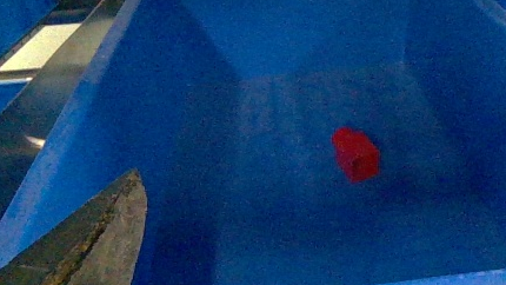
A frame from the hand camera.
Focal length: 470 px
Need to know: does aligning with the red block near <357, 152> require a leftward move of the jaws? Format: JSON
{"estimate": false}
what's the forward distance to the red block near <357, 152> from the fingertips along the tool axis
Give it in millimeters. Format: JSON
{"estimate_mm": 302}
